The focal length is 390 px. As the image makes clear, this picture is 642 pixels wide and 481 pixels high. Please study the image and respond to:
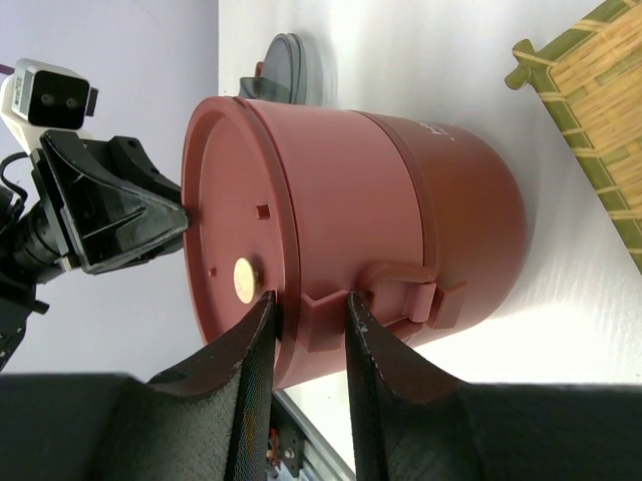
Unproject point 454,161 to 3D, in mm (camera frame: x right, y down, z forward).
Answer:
(66, -40, 193)

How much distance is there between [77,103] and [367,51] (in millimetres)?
238

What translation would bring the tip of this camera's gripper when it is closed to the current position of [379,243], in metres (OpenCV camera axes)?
(0.027, -0.020, 0.007)

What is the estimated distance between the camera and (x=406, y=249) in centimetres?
16.3

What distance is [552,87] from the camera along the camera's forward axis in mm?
192

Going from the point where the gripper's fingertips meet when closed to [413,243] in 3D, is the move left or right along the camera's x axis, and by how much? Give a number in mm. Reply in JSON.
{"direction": "right", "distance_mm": 43}

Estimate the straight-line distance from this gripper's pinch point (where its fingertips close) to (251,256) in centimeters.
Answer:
5.0

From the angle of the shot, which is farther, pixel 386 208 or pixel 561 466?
pixel 386 208

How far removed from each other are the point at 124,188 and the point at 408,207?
188 mm

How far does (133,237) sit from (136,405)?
0.252m

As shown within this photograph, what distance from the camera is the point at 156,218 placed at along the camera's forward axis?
251 millimetres

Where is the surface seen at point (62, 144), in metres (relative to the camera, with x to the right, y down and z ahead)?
(-0.174, -0.067, 0.262)

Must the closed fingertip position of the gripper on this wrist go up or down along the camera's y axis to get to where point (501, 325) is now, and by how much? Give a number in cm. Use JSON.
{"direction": "down", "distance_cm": 3.2}

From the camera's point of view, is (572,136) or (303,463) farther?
(303,463)

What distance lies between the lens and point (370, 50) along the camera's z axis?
33.5 cm

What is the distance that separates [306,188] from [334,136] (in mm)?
33

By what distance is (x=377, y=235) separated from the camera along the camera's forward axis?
0.155 m

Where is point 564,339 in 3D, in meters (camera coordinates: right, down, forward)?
(0.136, 0.054, 0.218)

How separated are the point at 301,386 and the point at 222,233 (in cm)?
33.8

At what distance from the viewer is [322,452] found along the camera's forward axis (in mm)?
464

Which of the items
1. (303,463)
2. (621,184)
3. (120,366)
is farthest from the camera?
(120,366)

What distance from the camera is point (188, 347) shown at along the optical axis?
82.5 centimetres

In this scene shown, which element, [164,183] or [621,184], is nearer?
[621,184]

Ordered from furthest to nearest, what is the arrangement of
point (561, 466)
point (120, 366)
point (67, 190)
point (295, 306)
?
1. point (120, 366)
2. point (67, 190)
3. point (295, 306)
4. point (561, 466)

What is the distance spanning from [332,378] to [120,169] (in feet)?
0.973

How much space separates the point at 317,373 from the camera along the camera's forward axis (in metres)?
0.160

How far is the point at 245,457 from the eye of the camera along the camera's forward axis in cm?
7.1
